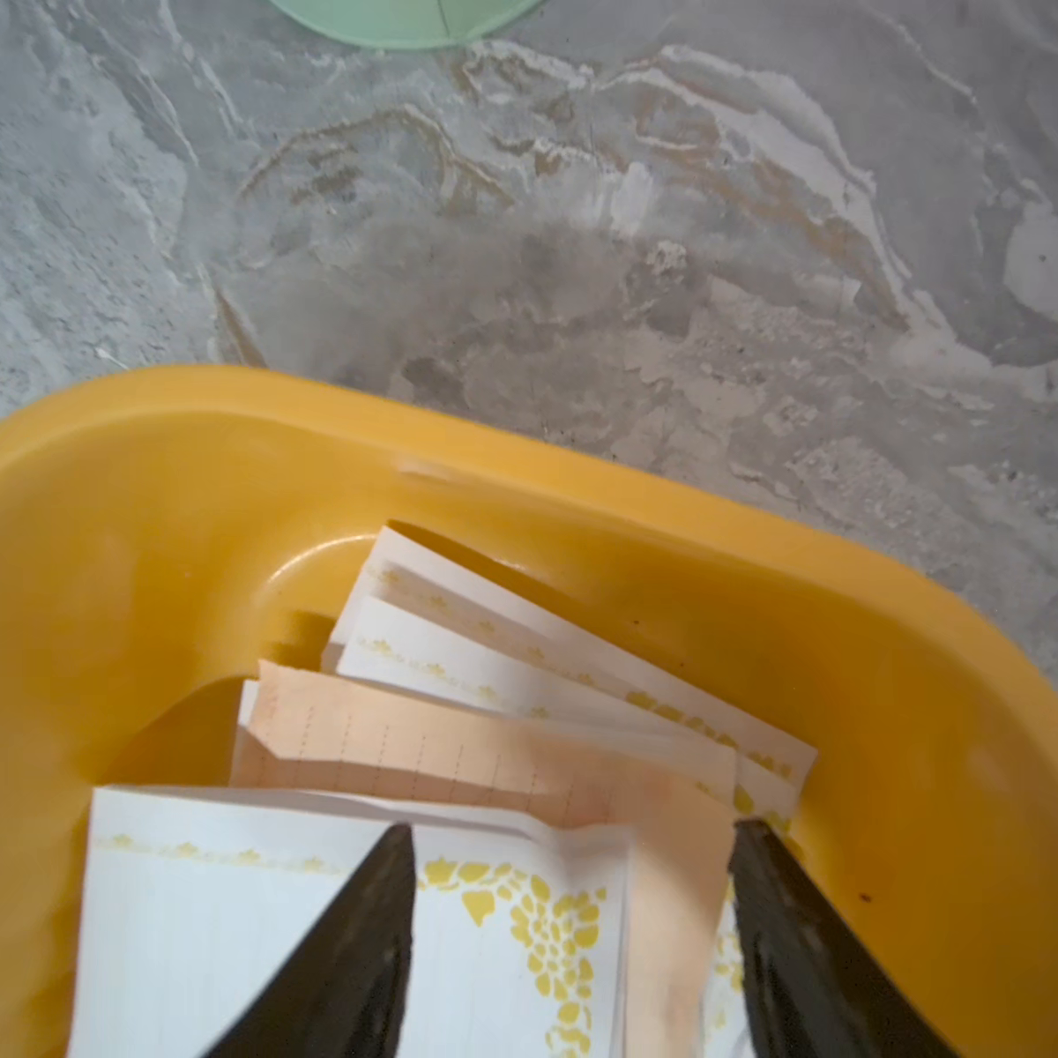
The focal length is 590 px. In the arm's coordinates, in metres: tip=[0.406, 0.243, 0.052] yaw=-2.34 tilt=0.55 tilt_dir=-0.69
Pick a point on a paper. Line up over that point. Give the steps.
Paper: at (464, 760)
Where the gripper would land: (590, 810)
Offset right in the picture ≈ -0.025 m
Offset up in the picture ≈ 0.009 m
Picture right, in the arm's axes = (cos(yaw), sin(yaw)) = (cos(-2.34), sin(-2.34)) = (-0.696, -0.718)
Picture up, in the arm's axes = (-sin(yaw), cos(yaw)) = (0.718, -0.696)
Move = offset right * picture right + offset up * picture up = -0.025 * (-0.696, -0.718) + 0.009 * (0.718, -0.696) = (0.024, 0.012) m
Goal = tip + move = (0.406, 0.243) + (0.024, 0.012) = (0.430, 0.255) m
Length of the move = sqrt(0.024^2 + 0.012^2) = 0.027 m
Lined up to begin with (within 0.02 m)? 0.027 >= 0.02, so no
